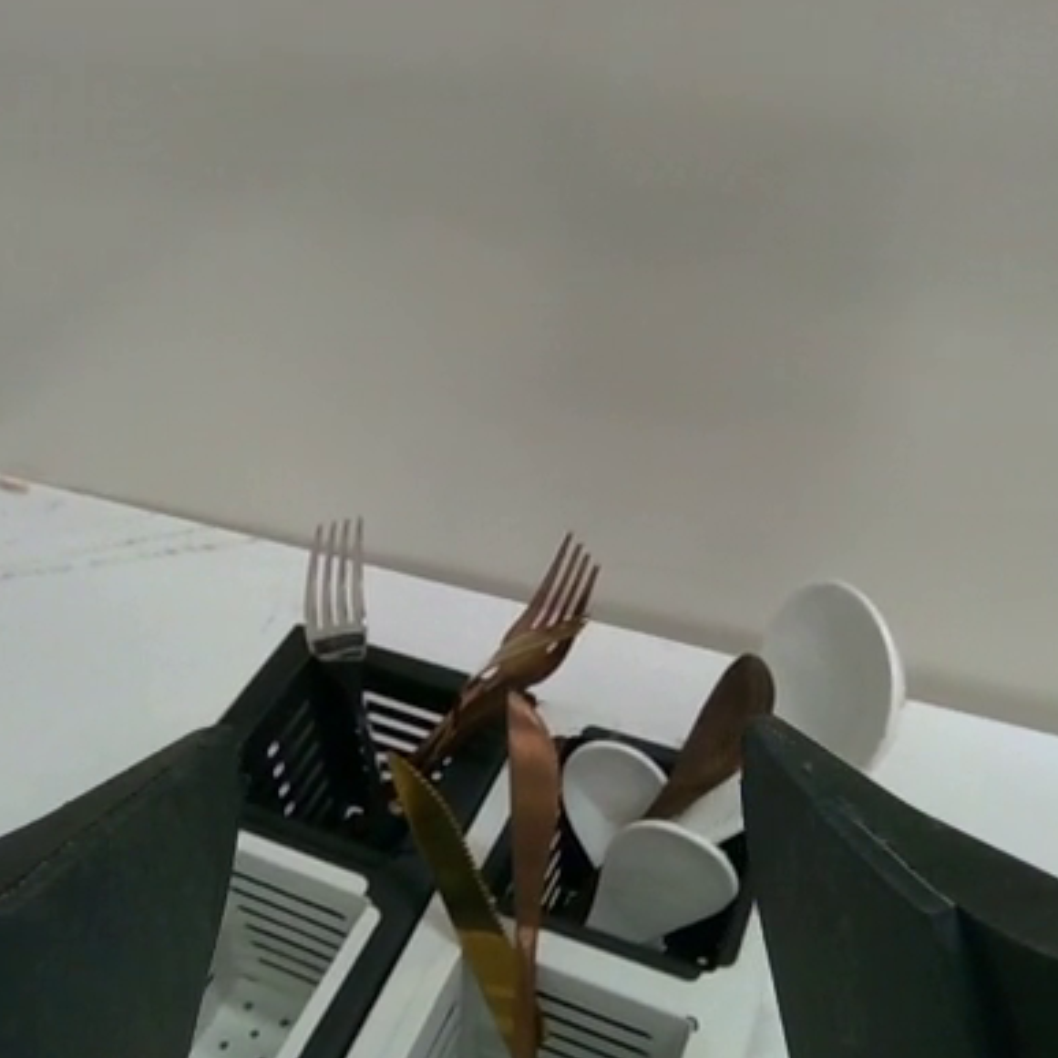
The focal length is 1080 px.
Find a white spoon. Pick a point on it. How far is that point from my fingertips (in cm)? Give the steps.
Where the fingertips would meet: pixel (489, 746), depth: about 14.9 cm
White spoon: pixel (671, 878), depth: about 35.5 cm
Forward = object depth - fingertip depth = 35.5 - 14.9 = 20.6 cm
Right of the fingertips: about 5.2 cm
Down from the fingertips: about 7.0 cm
Total distance = sqrt(forward^2 + right^2 + down^2) = sqrt(20.6^2 + 5.2^2 + 7.0^2) = 22.4 cm
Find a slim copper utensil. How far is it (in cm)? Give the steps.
Pixel: (744, 693)
Edges: (682, 810), (762, 660)
Apparent span = sqrt((762 - 682)^2 + (810 - 660)^2) = 170 px
True span: about 5.9 cm
Depth = focal length * true span / apparent span = 1080 * 5.9 / 170 = 37.5 cm
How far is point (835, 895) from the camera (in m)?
0.103
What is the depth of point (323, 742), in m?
0.456
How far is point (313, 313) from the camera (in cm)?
55.7
